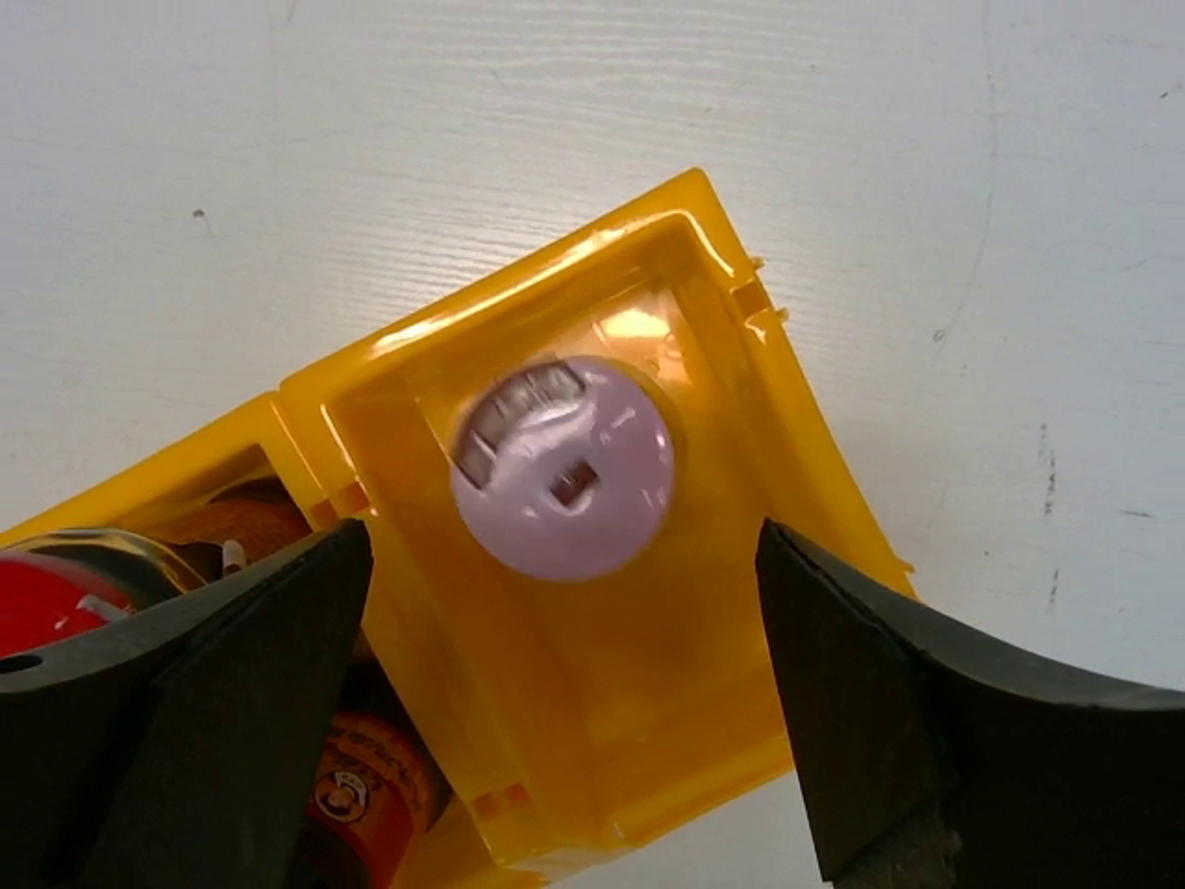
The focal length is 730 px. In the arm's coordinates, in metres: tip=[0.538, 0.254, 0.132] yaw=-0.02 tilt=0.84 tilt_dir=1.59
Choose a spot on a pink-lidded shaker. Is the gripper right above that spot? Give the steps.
Pink-lidded shaker: pixel (561, 467)
Going straight down, the gripper lands at: (562, 535)
Error right in the picture ≈ 0.000 m
Error up in the picture ≈ 0.014 m
Picture right, in the arm's axes = (cos(yaw), sin(yaw)) = (cos(-0.02), sin(-0.02)) = (1.000, -0.020)
Picture up, in the arm's axes = (-sin(yaw), cos(yaw)) = (0.020, 1.000)
Move = error right × picture right + error up × picture up = 0.000 × (1.000, -0.020) + 0.014 × (0.020, 1.000) = (0.000, 0.014) m
New position = tip + move = (0.538, 0.254) + (0.000, 0.014) = (0.538, 0.268) m
Distance to move = √(0.000² + 0.014²) = 0.014 m
Lined up (within 0.02 m)? 0.014 < 0.02, so yes
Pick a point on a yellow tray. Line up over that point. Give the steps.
Yellow tray: pixel (611, 741)
Going straight down, the gripper lands at: (562, 535)
Error right in the picture ≈ 0.010 m
Error up in the picture ≈ -0.093 m
Picture right, in the arm's axes = (cos(yaw), sin(yaw)) = (cos(-0.02), sin(-0.02)) = (1.000, -0.020)
Picture up, in the arm's axes = (-sin(yaw), cos(yaw)) = (0.020, 1.000)
Move = error right × picture right + error up × picture up = 0.010 × (1.000, -0.020) + (-0.093) × (0.020, 1.000) = (0.008, -0.093) m
New position = tip + move = (0.538, 0.254) + (0.008, -0.093) = (0.546, 0.161) m
Distance to move = √(0.008² + (-0.093)²) = 0.093 m
Lined up already (within 0.02 m)? 0.093 ≥ 0.02, so no
